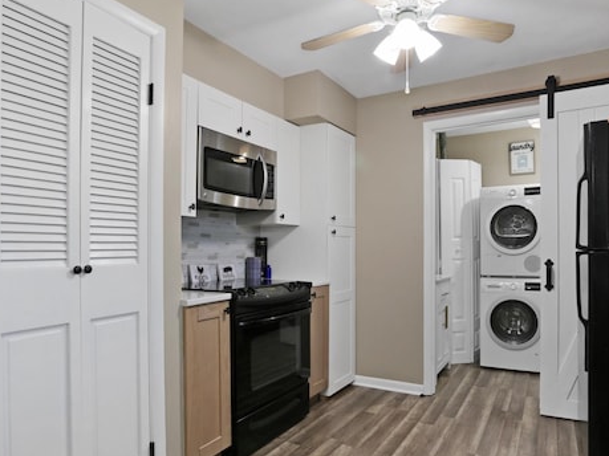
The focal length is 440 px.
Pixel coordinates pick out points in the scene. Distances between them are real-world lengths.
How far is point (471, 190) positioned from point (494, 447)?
2677mm

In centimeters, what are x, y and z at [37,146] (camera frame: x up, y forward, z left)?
(28, 157, 93)

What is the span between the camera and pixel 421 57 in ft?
7.57

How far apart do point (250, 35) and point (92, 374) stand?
2098 millimetres

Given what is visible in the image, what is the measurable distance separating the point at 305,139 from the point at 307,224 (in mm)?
675

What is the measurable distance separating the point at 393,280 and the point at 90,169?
2.52 meters

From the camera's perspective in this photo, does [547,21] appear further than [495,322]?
No

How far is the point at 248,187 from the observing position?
2.90 m

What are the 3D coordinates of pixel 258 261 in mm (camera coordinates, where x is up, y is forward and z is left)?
(-246, 3134, 330)

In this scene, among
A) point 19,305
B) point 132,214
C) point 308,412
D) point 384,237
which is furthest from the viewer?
point 384,237

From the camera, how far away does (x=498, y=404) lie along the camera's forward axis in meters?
3.17

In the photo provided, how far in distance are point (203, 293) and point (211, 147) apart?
0.87 meters

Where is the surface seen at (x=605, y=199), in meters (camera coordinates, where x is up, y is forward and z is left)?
(0.13, 1.95, -1.38)

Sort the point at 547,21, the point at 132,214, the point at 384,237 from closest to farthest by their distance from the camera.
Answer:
the point at 132,214
the point at 547,21
the point at 384,237

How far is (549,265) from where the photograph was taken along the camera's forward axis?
116 inches

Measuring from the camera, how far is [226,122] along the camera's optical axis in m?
2.75

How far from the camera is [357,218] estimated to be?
12.4 ft

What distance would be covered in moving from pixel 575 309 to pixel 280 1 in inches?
106

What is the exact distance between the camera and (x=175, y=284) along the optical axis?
2078mm

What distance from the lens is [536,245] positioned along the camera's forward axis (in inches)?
157

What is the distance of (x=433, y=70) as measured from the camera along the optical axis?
128 inches

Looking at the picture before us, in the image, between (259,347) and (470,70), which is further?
(470,70)

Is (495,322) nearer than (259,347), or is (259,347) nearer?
(259,347)
